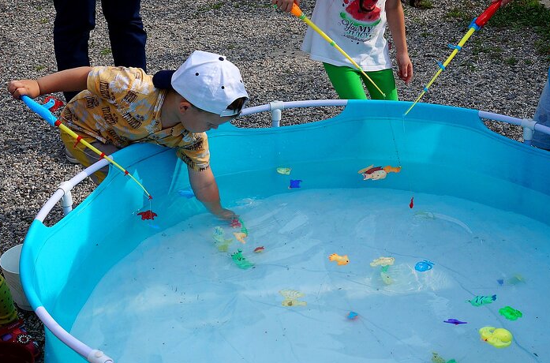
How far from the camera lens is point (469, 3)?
6570 mm

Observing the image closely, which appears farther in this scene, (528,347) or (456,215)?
(456,215)

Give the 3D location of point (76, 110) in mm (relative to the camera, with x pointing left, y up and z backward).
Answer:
(825, 297, -3172)

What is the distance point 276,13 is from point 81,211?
414 cm

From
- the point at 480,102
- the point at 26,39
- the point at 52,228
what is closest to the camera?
the point at 52,228

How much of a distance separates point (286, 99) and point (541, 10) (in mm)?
2627

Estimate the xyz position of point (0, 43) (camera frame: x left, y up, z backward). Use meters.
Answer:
(2.16, 1.09, -5.98)

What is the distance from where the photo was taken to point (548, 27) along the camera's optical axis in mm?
5978

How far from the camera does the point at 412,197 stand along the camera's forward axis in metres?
3.81

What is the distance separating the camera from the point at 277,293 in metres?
3.13

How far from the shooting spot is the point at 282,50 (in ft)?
19.0

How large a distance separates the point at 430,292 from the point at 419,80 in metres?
2.36

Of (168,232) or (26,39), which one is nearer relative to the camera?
(168,232)

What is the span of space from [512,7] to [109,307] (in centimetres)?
473

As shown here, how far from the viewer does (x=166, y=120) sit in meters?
3.08

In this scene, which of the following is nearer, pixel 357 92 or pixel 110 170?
pixel 110 170

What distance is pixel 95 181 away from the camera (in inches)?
154

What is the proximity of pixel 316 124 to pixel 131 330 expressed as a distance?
1.46 meters

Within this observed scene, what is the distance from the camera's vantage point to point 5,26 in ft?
20.8

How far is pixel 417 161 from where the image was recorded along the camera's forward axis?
3880mm

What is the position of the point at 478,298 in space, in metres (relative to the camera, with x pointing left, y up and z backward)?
(-0.82, -0.47, -3.09)

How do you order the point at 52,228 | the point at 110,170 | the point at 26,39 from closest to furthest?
the point at 52,228, the point at 110,170, the point at 26,39

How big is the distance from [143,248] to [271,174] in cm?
83
